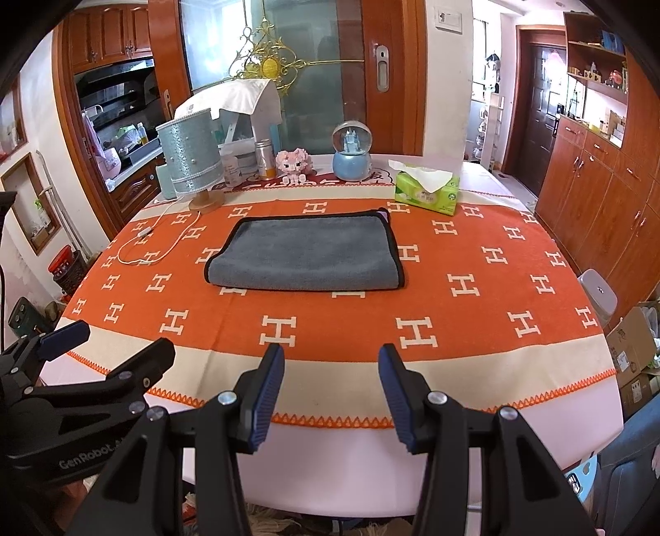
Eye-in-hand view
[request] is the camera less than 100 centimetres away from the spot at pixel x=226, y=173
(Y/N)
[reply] Y.
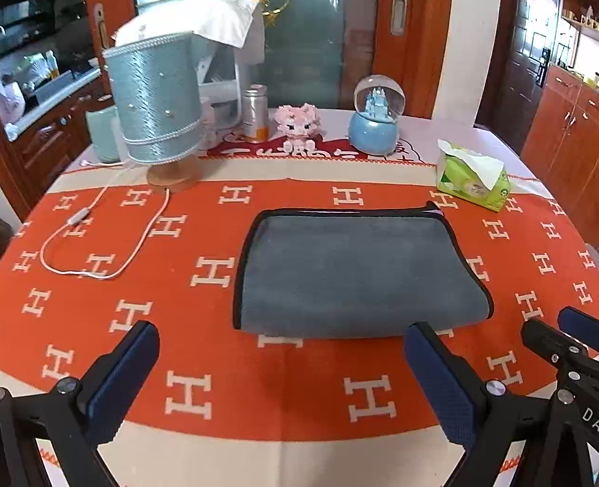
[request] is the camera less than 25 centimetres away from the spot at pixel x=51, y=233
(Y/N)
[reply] N.
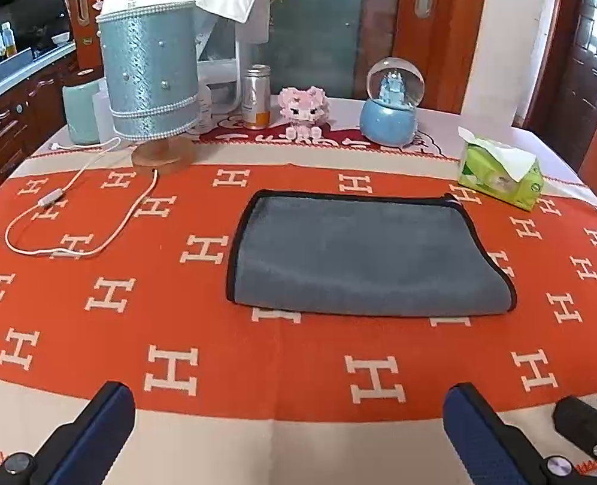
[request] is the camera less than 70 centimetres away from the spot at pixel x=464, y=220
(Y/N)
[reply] Y.
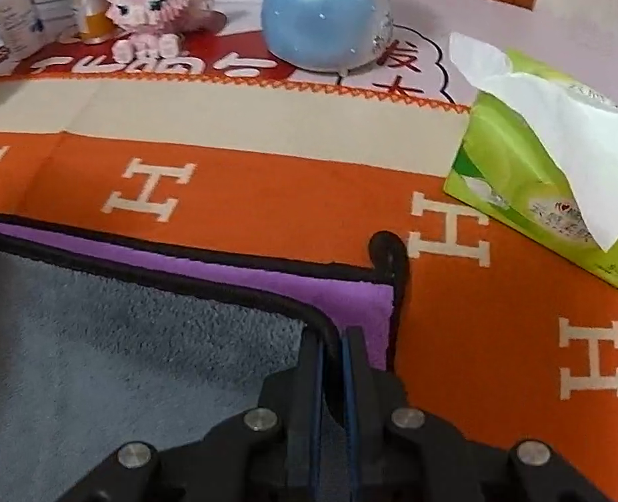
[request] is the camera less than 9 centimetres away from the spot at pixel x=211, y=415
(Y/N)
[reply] N.
